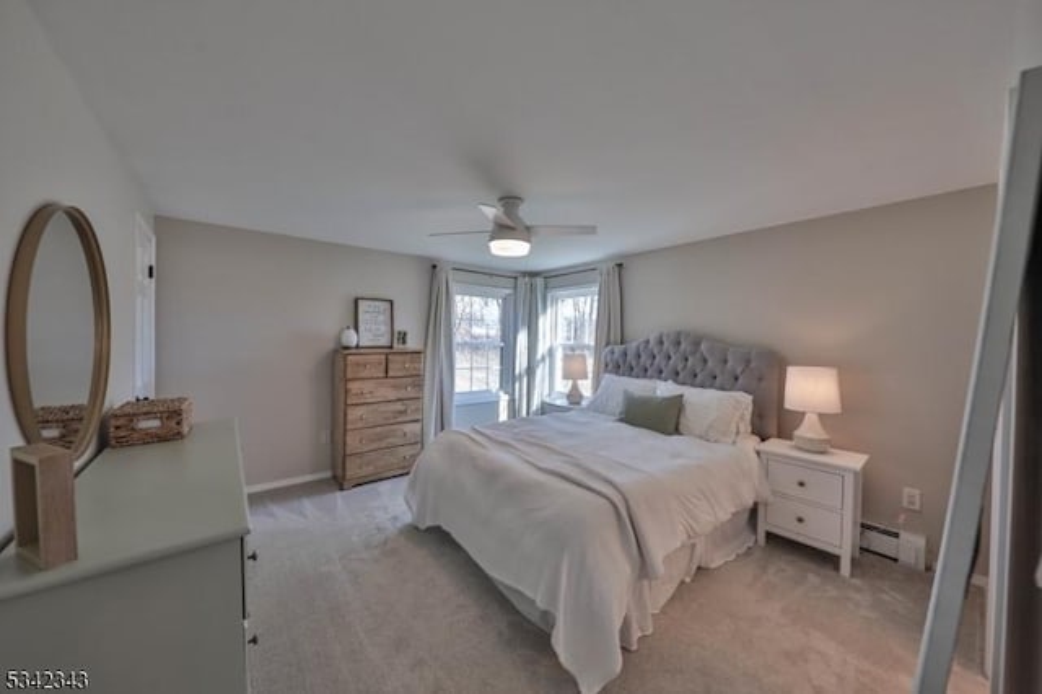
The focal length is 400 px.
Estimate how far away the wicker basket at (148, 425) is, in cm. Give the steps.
Edges: (106, 425), (191, 416)
Physical span ≈ 40.1 cm
Span in pixels = √((191 − 106)² + (425 − 416)²) = 85 px
Depth = focal length × physical span ÷ span in pixels = 400 × 40.1 ÷ 85 = 188.7 cm
